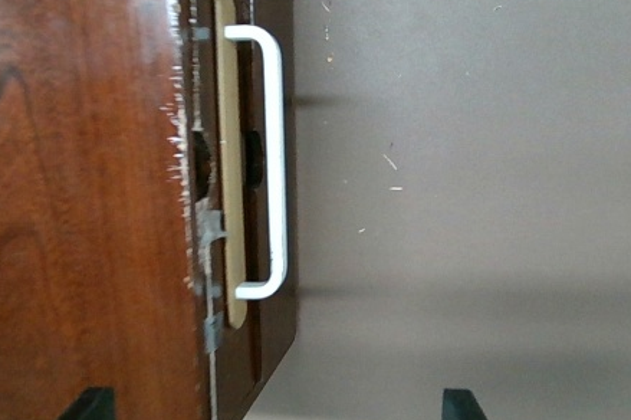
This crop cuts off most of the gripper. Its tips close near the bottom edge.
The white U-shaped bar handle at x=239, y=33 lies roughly 224 millimeters from the fingertips.
